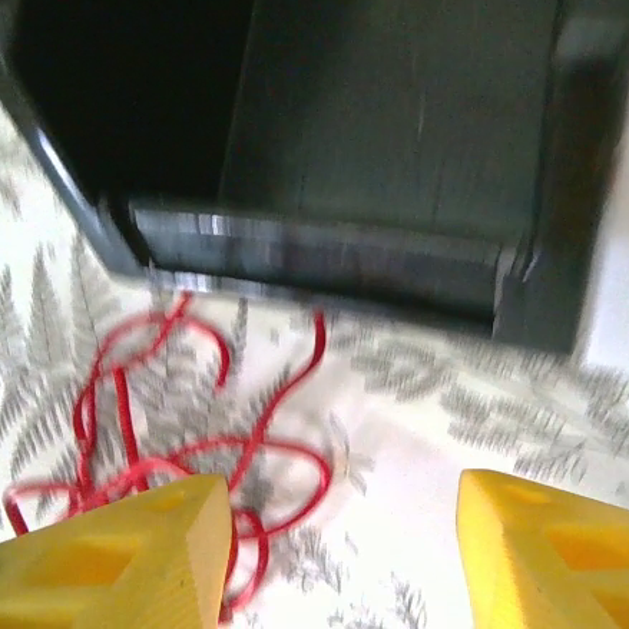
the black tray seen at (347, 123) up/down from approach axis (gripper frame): 4.5cm up.
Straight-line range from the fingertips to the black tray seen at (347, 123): 10.9cm.
